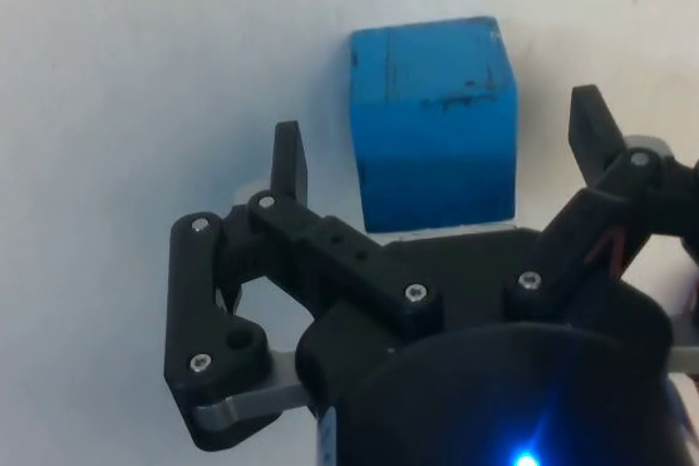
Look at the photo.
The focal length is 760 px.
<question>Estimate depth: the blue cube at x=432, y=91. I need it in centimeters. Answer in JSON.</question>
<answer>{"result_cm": 22}</answer>
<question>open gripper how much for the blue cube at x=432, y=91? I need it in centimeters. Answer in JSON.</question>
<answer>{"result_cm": 5}</answer>
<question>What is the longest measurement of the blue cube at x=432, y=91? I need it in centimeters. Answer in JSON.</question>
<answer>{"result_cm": 7}</answer>
